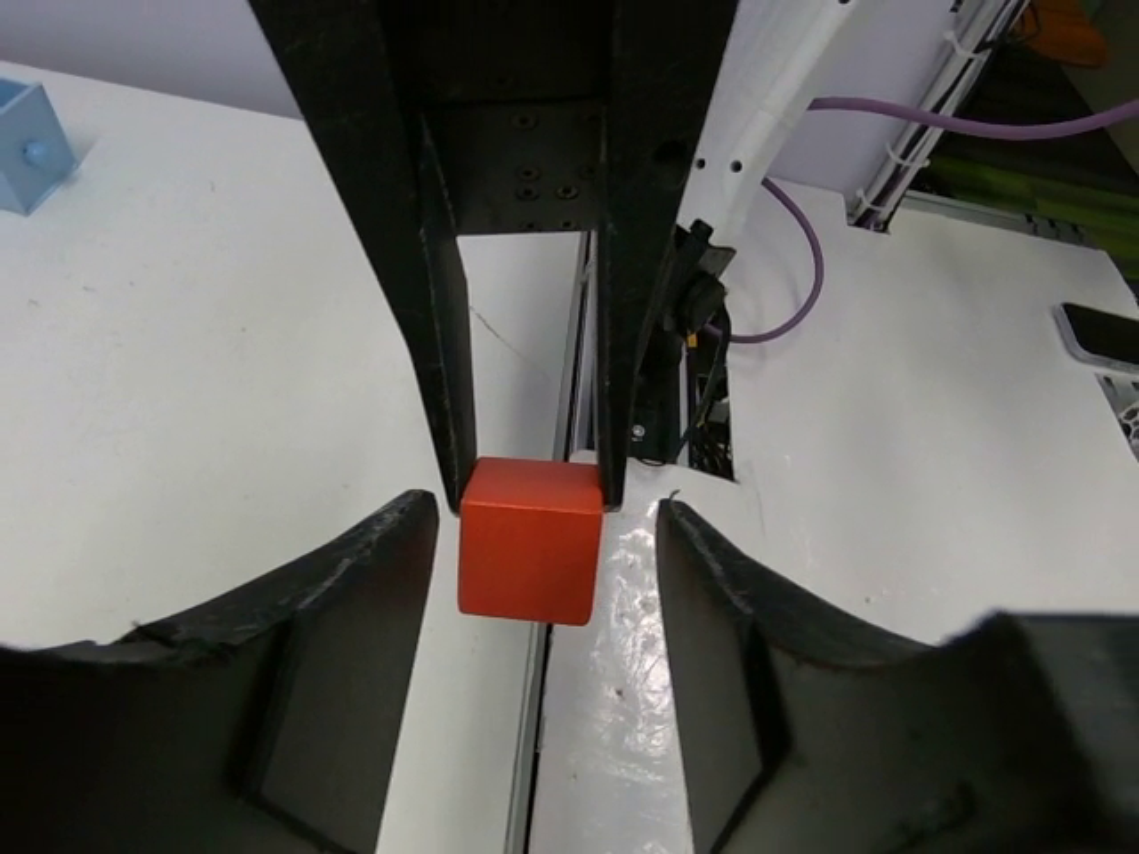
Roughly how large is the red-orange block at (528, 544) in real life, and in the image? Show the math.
Actual span ≈ 3.6 cm
Edge pixels: (521, 618), (536, 462)
Apparent span = √((536 − 521)² + (618 − 462)²) = 157 px
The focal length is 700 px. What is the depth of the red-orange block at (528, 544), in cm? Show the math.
Distance = focal length × actual span ÷ apparent span = 700 × 3.6 ÷ 157 = 16.1 cm
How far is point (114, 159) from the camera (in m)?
0.615
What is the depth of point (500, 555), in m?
0.152
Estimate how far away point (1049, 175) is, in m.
2.539
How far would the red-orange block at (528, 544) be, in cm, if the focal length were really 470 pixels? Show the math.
Distance = focal length × actual span ÷ apparent span = 470 × 3.6 ÷ 157 = 10.8 cm
